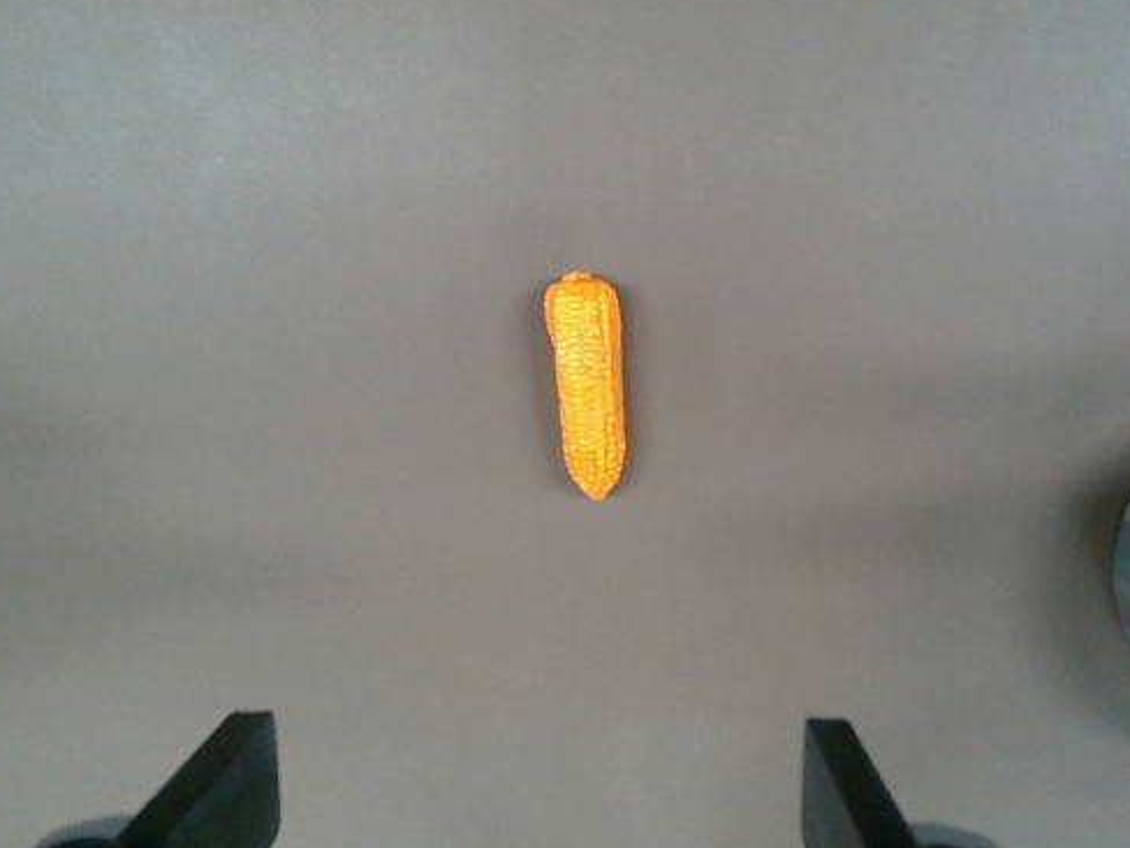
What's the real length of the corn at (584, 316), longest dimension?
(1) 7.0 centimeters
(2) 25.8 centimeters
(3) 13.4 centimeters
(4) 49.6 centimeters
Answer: (3) 13.4 centimeters
